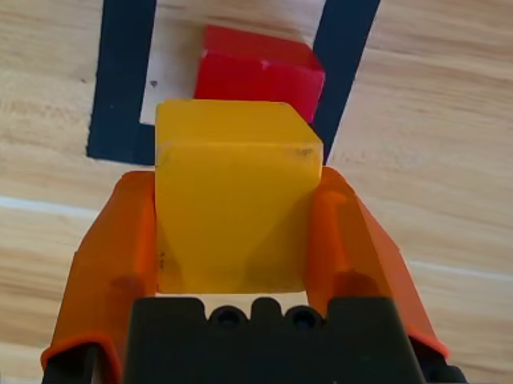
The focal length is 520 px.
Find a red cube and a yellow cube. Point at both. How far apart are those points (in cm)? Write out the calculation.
Red cube: at (259, 72), depth ~ 16.5 cm
Yellow cube: at (233, 184), depth ~ 12.5 cm
Difference in the image plane ~ 3.5 cm
Depth difference = 16.5 - 12.5 = 4.0 cm
Straight-line distance = sqrt(difference in the image plane**2 + depth difference**2) = sqrt(3.5**2 + 4.0**2) = 5.3 cm
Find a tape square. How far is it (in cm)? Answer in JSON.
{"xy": [126, 25], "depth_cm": 19.9}
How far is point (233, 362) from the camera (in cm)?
7.1
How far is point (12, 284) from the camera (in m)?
0.256
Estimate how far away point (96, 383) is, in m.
0.086
